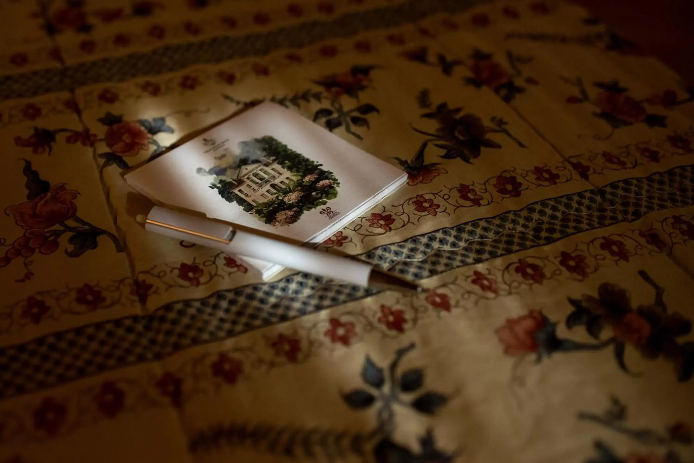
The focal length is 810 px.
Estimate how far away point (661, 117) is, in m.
0.46
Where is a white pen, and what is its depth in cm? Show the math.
Position in the image: (270, 250)
Opposite edges: (139, 216), (420, 289)
Span in the image = sqrt((420 - 139)**2 + (289 - 216)**2) = 290 px
Real span ~ 13.3 cm
Distance = focal length * real span / span in the image = 810 * 13.3 / 290 = 37.1 cm
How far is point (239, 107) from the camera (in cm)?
47.3
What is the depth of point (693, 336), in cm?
35.6
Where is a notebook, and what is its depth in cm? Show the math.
Position in the image: (271, 177)
Opposite edges: (129, 173), (402, 183)
Span in the image = sqrt((402 - 129)**2 + (183 - 173)**2) = 273 px
Real span ~ 14.1 cm
Distance = focal length * real span / span in the image = 810 * 14.1 / 273 = 41.8 cm
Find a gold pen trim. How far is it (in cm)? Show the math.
Position in the image: (188, 231)
Opposite edges: (146, 220), (230, 242)
Span in the image = sqrt((230 - 146)**2 + (242 - 220)**2) = 87 px
Real span ~ 4.1 cm
Distance = focal length * real span / span in the image = 810 * 4.1 / 87 = 38.2 cm
